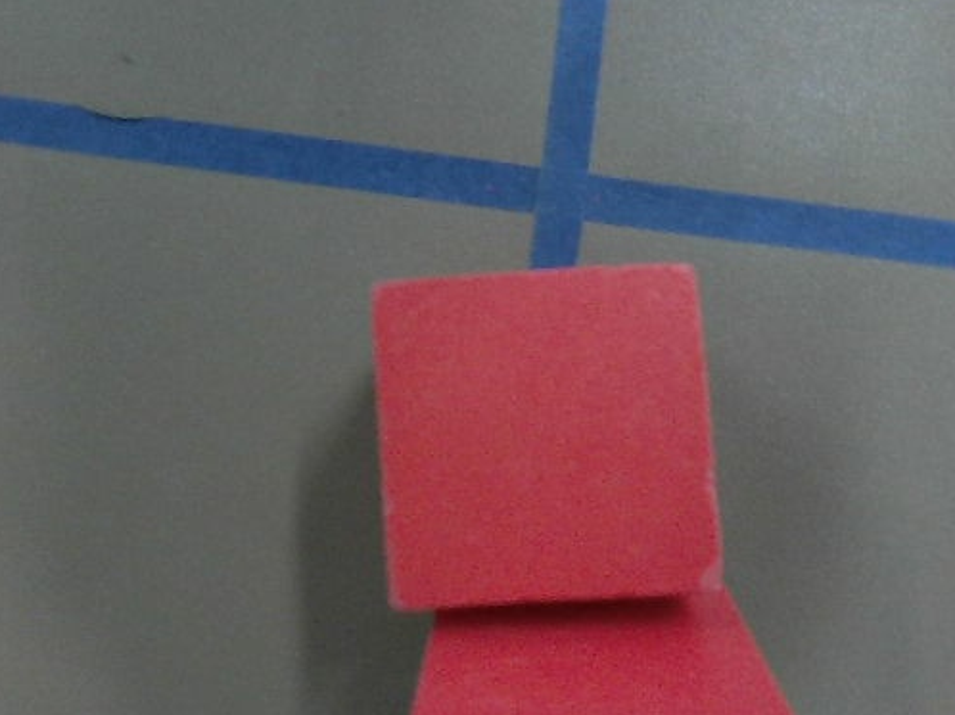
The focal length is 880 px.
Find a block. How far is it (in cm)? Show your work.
Location: (545, 443)
Endpoints: (535, 270), (555, 601)
Span in pixels = sqrt((555 - 535)^2 + (601 - 270)^2) = 332 px
Physical span ≈ 5.0 cm
Depth = focal length * physical span / span in pixels = 880 * 5.0 / 332 = 13.3 cm
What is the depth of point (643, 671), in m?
0.123
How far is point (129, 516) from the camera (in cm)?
18.3
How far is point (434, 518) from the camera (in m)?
0.134
